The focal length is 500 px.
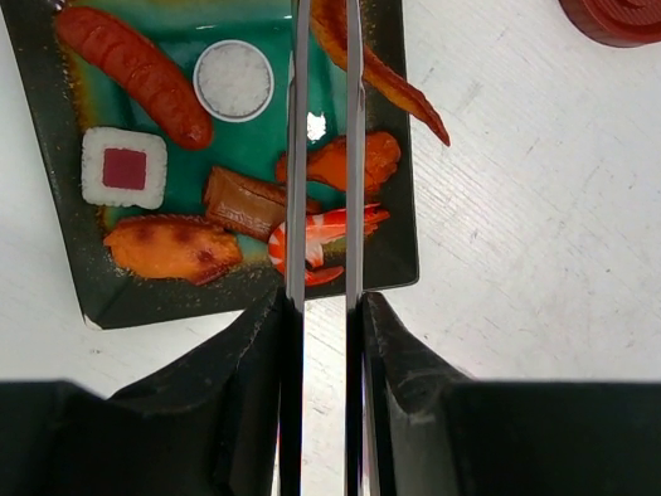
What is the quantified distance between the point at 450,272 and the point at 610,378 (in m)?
0.172

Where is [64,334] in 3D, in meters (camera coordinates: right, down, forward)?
(-0.173, 0.056, 0.325)

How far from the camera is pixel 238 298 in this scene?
12.14 inches

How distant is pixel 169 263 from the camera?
0.288 m

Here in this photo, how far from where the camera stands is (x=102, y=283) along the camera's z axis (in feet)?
0.968

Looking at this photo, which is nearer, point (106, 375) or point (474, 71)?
point (474, 71)

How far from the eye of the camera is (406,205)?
30.3 centimetres

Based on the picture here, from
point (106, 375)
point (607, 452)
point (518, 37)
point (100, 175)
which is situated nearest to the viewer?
point (607, 452)

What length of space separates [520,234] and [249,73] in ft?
0.699

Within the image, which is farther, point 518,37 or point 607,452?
point 518,37

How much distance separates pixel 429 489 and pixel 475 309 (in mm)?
324

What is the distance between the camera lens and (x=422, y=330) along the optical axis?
357 mm

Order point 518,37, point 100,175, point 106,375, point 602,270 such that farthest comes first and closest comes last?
point 602,270, point 106,375, point 518,37, point 100,175

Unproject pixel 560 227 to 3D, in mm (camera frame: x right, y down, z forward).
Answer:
(166, -15, 349)

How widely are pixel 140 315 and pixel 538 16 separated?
1.021ft

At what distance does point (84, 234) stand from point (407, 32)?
0.744 ft

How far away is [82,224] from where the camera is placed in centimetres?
28.5

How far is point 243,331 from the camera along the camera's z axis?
4.27 inches

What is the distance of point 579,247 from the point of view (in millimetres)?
356

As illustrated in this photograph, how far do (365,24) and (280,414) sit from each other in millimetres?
230

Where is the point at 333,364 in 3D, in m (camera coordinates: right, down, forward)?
(0.002, 0.083, 0.355)

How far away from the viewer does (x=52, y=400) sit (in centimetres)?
3.7

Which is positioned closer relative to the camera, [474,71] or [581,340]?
[474,71]
